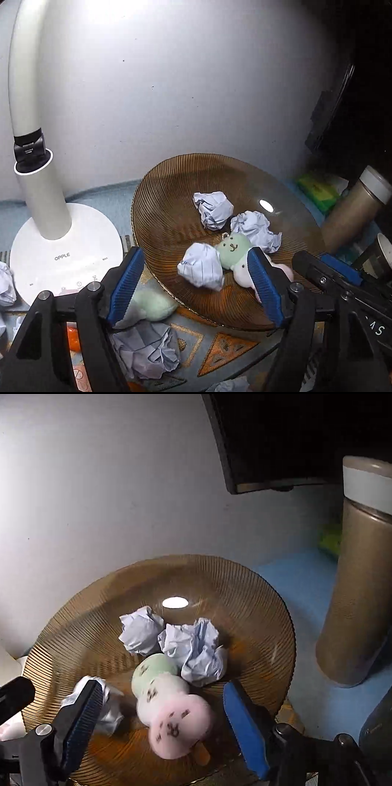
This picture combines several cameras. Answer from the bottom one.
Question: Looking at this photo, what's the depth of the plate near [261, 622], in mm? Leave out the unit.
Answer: 211

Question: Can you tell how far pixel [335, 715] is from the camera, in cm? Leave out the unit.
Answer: 16.3

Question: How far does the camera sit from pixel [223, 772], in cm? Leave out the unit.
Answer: 14.5

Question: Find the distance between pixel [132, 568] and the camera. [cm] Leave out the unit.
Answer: 30.1

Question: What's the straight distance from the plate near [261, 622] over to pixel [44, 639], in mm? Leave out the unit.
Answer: 246

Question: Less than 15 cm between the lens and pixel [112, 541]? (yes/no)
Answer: No

